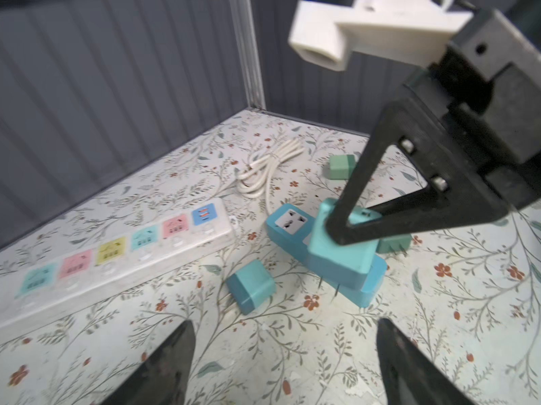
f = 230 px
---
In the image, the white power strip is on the left.
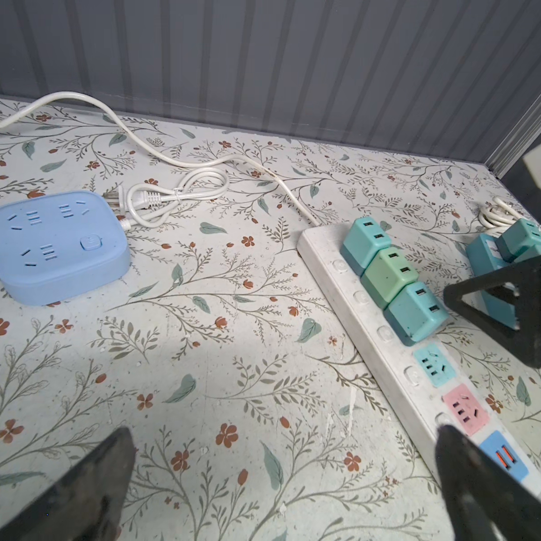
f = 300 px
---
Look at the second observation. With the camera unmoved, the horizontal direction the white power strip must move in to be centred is left.
